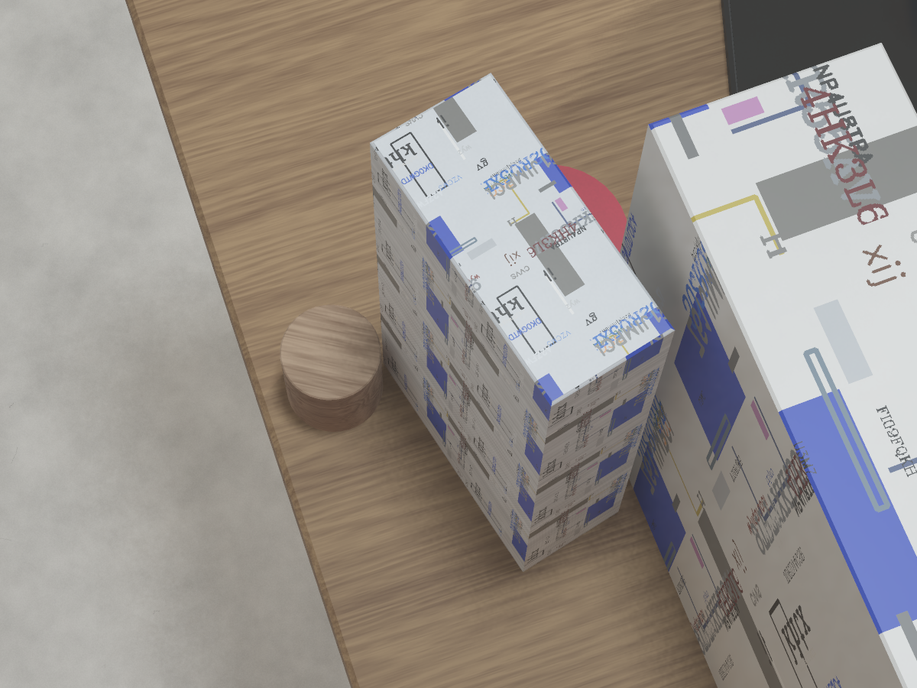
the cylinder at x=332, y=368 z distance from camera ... 70.4 cm.
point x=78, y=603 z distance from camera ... 157.1 cm.
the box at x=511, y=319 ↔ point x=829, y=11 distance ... 27.5 cm.
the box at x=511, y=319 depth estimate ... 55.7 cm.
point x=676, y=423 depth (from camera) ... 63.0 cm.
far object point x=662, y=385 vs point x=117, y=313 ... Point x=117, y=313.
